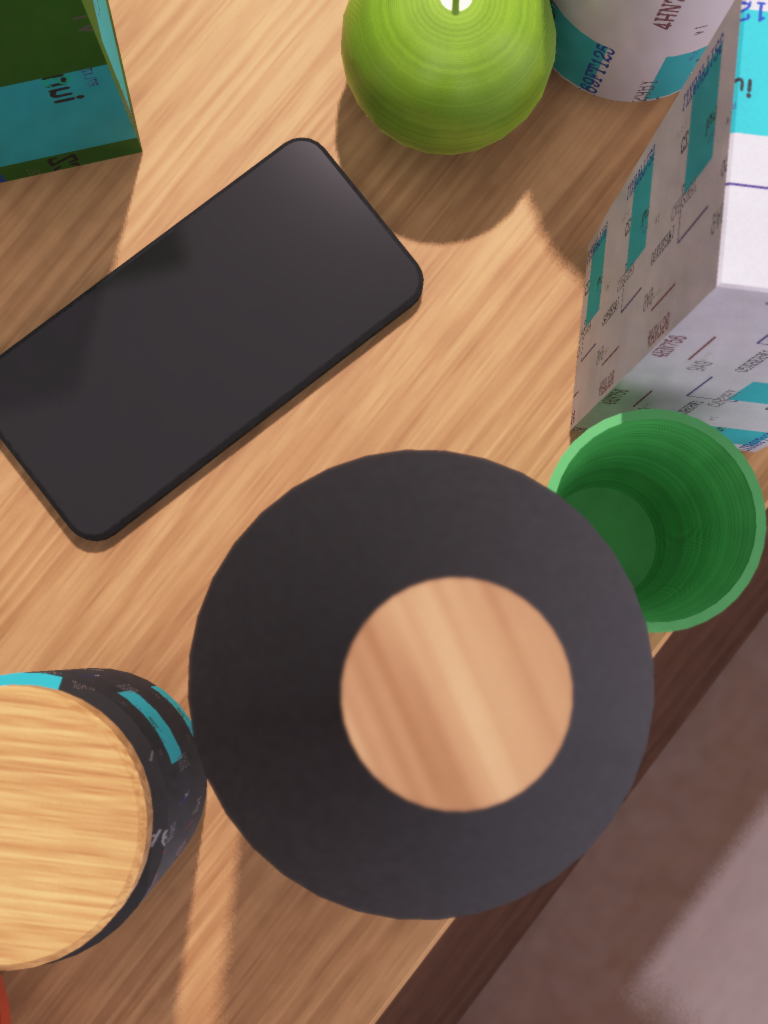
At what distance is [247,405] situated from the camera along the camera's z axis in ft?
1.58

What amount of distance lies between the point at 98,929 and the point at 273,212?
0.26 m

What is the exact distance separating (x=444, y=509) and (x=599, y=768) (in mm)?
52

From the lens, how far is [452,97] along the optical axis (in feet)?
1.46

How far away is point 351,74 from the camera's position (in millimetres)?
462

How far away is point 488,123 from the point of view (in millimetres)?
457

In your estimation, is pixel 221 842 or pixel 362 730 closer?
pixel 362 730

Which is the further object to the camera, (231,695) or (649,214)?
(649,214)

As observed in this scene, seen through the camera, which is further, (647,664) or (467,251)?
(467,251)

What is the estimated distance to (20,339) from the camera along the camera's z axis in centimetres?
49.1

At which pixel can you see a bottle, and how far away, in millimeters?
[421,684], 173 millimeters

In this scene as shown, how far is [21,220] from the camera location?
49.6cm

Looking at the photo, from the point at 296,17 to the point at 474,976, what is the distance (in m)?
1.03

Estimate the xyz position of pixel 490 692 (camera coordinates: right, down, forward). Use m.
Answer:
(0.014, 0.023, 0.173)

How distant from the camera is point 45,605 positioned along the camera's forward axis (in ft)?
1.58

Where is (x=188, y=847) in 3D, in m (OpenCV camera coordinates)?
(-0.069, 0.119, 0.474)

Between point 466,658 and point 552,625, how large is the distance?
3.8 cm

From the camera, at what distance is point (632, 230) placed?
412 mm
